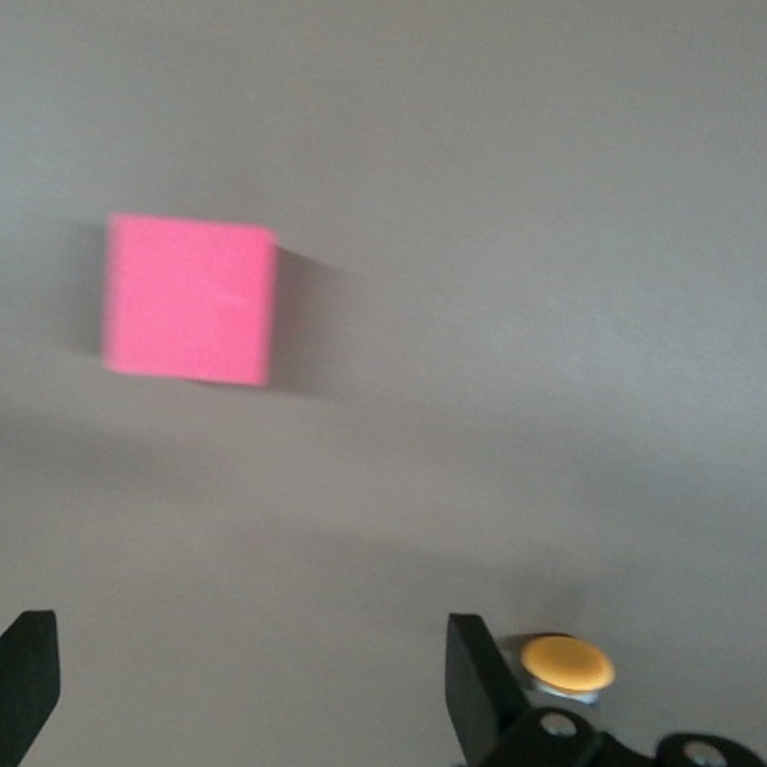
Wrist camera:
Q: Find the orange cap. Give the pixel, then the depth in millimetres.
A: (568, 665), 316 mm
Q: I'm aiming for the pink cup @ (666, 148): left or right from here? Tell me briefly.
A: I can't find the pink cup in this picture.
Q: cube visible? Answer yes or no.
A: Yes
